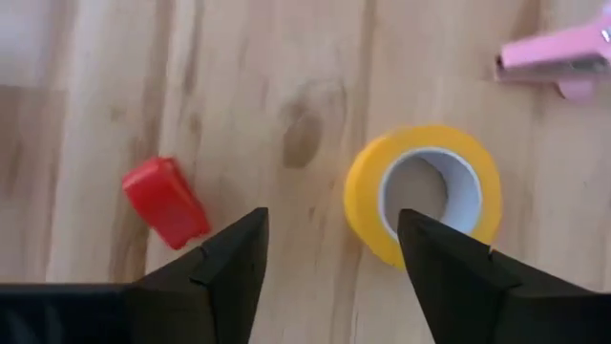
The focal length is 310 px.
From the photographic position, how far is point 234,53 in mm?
147

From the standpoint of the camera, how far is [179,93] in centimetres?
14.5

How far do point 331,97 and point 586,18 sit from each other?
138mm

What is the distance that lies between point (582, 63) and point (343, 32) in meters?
0.107

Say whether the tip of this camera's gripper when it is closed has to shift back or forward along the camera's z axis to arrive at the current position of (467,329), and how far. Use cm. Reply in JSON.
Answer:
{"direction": "back", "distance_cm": 4.1}

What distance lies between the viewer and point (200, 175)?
145 millimetres

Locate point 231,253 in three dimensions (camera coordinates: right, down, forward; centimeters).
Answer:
(-1.8, 1.8, 7.2)

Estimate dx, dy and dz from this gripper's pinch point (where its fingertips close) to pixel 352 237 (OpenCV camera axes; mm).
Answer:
(11, 10, 39)

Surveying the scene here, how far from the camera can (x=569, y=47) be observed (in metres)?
0.119

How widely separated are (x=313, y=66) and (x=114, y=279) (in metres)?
0.137

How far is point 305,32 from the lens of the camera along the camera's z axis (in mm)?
149

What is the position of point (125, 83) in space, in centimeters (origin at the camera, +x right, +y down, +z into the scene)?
(-8.6, -4.3, 14.4)

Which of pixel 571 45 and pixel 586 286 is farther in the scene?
pixel 586 286

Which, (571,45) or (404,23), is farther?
(404,23)

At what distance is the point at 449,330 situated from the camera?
0.076 m

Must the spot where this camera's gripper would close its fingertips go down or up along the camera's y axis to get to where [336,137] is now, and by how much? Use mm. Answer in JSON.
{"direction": "up", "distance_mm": 38}

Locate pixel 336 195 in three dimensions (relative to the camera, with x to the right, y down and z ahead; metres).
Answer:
(0.014, 0.009, 0.148)

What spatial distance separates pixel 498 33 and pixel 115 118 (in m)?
0.192

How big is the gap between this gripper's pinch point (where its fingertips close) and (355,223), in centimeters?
1.8

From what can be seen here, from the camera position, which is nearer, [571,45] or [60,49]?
[571,45]

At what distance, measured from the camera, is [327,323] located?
0.482 feet

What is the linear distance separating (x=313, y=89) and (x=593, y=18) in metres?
0.149

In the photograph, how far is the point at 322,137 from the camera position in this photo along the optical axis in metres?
0.149

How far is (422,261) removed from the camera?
8.8cm

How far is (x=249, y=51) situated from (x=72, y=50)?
82 millimetres
